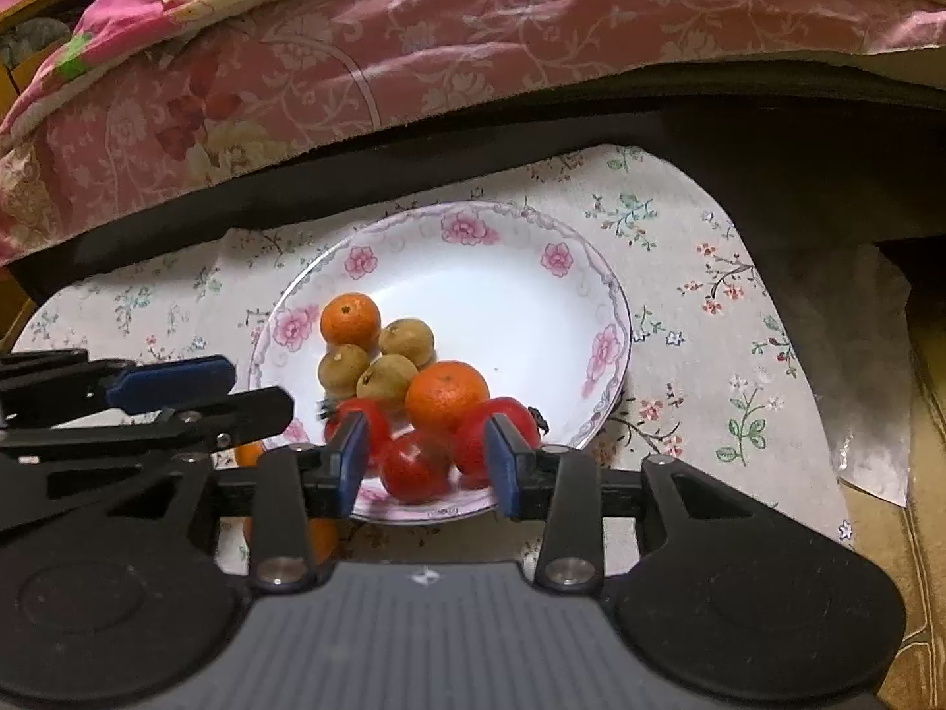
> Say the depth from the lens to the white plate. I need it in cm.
25.6 centimeters
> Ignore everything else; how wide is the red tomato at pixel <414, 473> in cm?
2.6 centimeters
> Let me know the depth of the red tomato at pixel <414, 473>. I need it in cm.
17.5 centimeters
